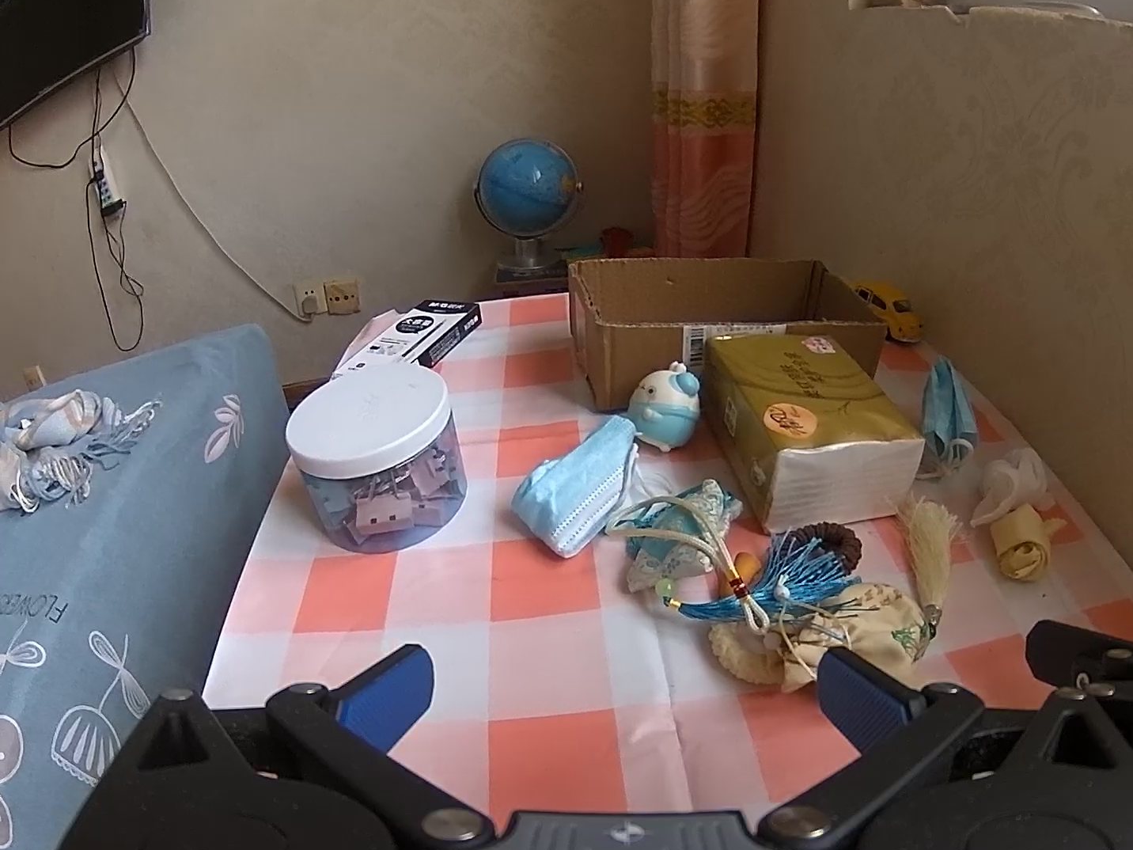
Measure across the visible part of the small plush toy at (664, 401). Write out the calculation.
Real size ≈ 5.0 cm
Edge pixels: (650, 372), (685, 443)
Apparent size = √((685 - 650)² + (443 - 372)²) = 79 px
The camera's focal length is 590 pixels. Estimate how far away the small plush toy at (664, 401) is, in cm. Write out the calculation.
Distance from the camera = focal length · real size / apparent size = 590 · 5.0 / 79 = 37.3 cm
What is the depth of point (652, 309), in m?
0.499
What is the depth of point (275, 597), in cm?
29.2
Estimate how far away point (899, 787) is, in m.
0.064
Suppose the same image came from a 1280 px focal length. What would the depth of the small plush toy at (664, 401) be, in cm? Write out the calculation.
Distance from the camera = focal length · real size / apparent size = 1280 · 5.0 / 79 = 81.0 cm
